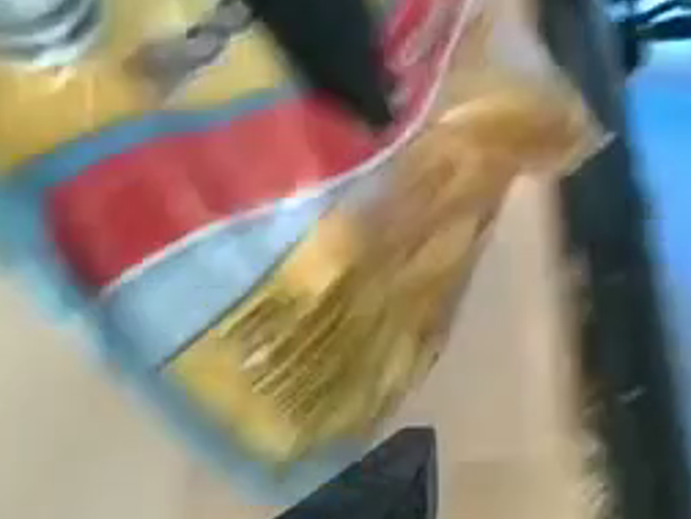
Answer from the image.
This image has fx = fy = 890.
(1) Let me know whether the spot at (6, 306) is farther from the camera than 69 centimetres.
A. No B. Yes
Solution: A
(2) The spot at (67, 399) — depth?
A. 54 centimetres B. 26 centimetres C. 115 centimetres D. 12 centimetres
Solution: B
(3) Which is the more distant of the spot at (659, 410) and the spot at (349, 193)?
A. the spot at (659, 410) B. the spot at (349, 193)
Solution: A
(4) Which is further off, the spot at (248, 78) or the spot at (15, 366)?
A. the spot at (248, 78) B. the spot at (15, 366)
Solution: B
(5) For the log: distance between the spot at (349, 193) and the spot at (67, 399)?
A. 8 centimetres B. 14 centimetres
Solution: B
